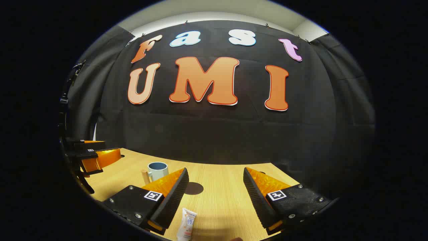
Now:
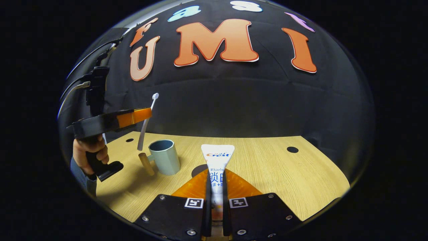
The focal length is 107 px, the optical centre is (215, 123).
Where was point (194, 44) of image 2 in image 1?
[187, 83]
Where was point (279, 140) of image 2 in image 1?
[251, 167]
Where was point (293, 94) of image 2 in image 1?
[263, 130]
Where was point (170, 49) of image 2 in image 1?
[167, 81]
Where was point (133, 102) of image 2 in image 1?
[127, 122]
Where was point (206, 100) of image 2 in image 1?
[192, 133]
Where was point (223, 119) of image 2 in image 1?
[205, 149]
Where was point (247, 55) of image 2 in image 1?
[228, 99]
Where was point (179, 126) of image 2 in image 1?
[167, 152]
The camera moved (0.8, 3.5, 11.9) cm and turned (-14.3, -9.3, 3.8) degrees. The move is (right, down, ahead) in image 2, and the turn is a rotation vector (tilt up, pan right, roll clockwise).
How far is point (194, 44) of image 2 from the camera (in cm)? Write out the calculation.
Same point in image 1: (187, 83)
Lens distortion: too large to triangulate
Estimated depth ≈ 33.9 cm
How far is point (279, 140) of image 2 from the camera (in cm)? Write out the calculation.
Same point in image 1: (251, 167)
Lens distortion: too large to triangulate
Estimated depth ≈ 40.9 cm
